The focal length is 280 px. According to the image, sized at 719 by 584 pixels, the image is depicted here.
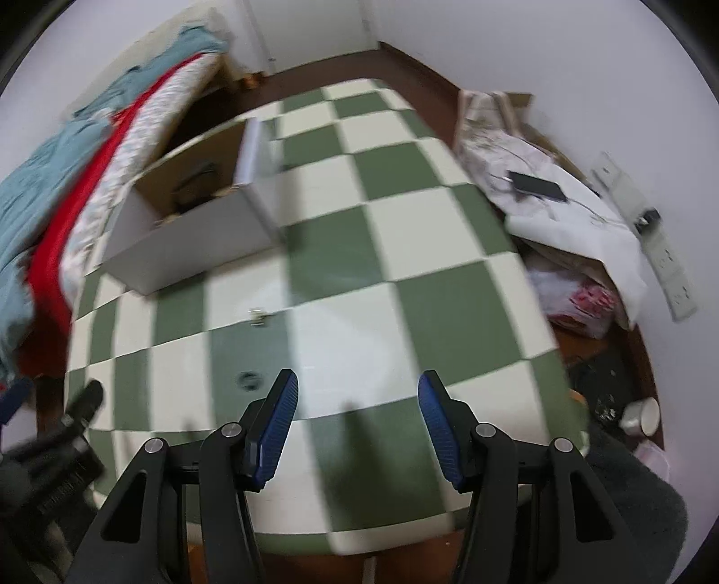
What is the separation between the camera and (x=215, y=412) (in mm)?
175

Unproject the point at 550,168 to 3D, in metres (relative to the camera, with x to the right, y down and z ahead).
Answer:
(0.495, -0.352, 0.519)

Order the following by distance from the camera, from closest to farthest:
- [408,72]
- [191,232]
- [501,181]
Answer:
[191,232]
[501,181]
[408,72]

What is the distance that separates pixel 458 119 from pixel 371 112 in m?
0.96

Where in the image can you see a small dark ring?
(249, 379)

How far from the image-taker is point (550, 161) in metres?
0.53

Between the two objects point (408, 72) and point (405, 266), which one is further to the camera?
point (408, 72)

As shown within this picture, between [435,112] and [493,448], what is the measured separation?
1.32 meters

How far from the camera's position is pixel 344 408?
0.542 feet

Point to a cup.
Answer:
(642,415)

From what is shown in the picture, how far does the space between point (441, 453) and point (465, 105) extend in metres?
0.75

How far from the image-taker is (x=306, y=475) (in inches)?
5.94

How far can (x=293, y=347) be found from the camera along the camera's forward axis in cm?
18.6

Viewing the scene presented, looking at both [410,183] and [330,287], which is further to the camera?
[410,183]

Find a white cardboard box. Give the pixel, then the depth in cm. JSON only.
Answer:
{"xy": [197, 238], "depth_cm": 18.9}

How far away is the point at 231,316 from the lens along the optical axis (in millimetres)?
204

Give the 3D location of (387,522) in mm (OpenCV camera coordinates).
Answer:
(18, 133, 131)

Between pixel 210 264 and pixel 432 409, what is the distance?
0.715ft

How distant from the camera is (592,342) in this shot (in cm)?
51.9

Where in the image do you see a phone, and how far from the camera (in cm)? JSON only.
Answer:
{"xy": [537, 185], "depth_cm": 49.4}

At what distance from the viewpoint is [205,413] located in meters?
0.18
